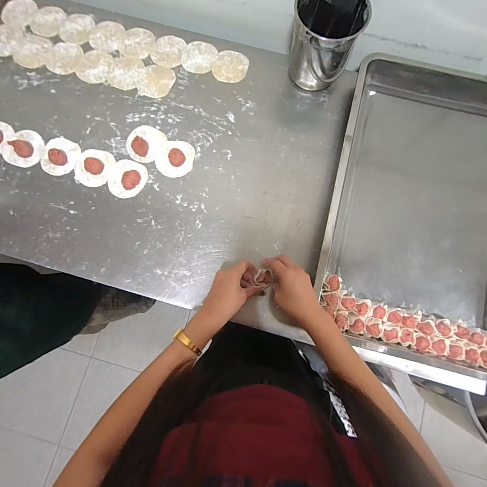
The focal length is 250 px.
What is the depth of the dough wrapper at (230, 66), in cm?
58.3
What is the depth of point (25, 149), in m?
0.531
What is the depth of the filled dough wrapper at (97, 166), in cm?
52.8
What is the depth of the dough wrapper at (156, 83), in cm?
56.9
